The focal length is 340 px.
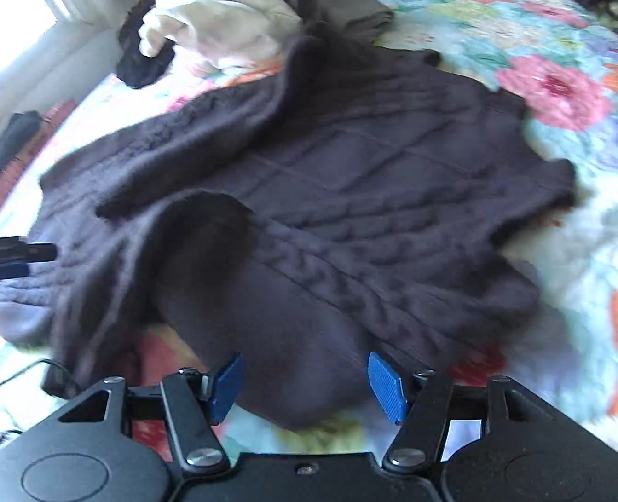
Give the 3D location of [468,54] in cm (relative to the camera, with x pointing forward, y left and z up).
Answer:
(38.4, -22.0, 27.8)

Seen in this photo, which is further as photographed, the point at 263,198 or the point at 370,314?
the point at 263,198

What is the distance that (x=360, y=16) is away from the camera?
1.468 ft

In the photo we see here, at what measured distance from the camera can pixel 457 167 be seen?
27.2 centimetres

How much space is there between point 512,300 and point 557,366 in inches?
2.19

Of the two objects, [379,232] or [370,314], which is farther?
[379,232]

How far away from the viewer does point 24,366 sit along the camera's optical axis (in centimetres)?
29.9

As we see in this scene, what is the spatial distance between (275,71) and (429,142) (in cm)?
30.7

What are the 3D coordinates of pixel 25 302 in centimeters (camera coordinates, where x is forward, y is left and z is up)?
(35.1, 39.2, -6.1)

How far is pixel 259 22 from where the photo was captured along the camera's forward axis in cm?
39.4

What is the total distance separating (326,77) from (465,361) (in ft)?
1.142

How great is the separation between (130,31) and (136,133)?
0.525 metres

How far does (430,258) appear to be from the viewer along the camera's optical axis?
22.2 centimetres

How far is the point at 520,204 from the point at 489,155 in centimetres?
6.7

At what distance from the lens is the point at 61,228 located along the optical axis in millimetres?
421

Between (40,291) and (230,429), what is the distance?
1.138 ft

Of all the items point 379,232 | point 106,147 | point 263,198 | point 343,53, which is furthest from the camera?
point 106,147

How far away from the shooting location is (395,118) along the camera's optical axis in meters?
0.324

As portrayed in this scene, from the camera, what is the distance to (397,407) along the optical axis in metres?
0.088

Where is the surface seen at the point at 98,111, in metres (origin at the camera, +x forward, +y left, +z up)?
(0.718, 0.540, 0.377)

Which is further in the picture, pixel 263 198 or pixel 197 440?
pixel 263 198

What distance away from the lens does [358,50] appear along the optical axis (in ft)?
1.264

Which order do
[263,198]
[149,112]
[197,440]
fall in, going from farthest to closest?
[149,112], [263,198], [197,440]
